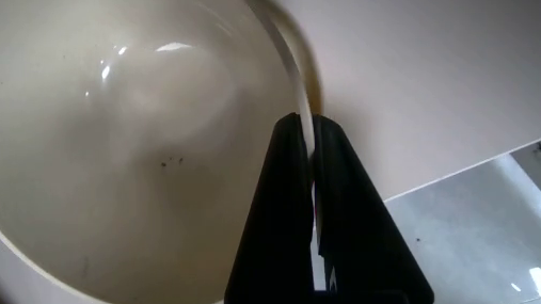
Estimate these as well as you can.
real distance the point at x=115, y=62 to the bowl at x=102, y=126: 36 mm.
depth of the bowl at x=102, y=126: 194 mm.
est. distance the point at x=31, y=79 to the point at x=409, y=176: 199 mm.
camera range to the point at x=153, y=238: 181 mm.
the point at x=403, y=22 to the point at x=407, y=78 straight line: 31 mm.
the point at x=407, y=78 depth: 182 mm.
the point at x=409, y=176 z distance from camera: 180 mm.
